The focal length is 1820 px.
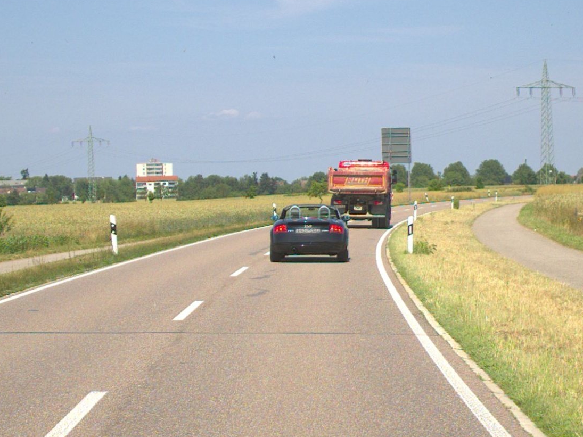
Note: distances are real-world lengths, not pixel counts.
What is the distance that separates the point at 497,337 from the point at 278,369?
3.83 meters

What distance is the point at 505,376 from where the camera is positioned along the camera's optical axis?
1571cm

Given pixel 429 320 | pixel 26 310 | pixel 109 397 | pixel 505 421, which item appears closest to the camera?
pixel 505 421

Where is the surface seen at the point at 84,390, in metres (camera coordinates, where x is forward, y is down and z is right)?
(14.07, 1.32, -1.59)

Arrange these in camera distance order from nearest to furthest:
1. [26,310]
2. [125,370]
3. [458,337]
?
[125,370]
[458,337]
[26,310]

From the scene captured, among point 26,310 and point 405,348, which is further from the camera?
point 26,310

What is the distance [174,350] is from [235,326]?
11.2 feet

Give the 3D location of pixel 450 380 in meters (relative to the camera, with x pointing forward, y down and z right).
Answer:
(15.18, 1.34, 1.32)

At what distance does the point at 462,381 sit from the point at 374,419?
2.78 meters

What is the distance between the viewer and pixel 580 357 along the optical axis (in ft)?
54.4

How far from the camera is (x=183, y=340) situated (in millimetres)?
19095

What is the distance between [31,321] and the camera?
71.3ft

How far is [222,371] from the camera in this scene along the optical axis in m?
15.7

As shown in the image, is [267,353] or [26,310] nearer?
[267,353]

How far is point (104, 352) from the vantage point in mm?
17543

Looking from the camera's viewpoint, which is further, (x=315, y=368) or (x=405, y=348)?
(x=405, y=348)

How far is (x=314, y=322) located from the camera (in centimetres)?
2167

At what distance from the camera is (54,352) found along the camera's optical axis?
17500mm

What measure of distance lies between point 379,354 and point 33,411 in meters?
5.38

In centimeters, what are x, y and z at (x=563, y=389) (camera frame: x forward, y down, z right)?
(1394, 130, 208)

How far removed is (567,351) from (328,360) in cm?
228

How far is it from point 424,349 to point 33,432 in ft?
23.2

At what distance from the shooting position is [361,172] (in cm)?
7791
